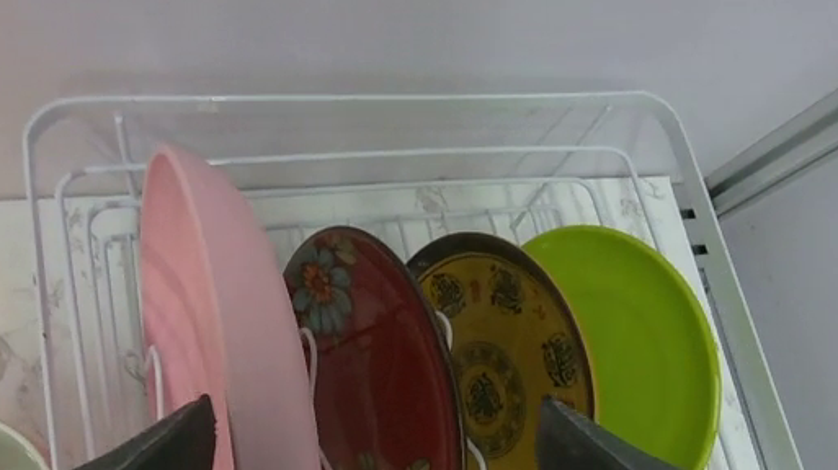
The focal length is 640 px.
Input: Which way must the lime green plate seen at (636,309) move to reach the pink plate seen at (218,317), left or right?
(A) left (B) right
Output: (A) left
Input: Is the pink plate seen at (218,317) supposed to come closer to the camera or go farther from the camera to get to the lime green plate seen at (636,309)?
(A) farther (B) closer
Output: (A) farther
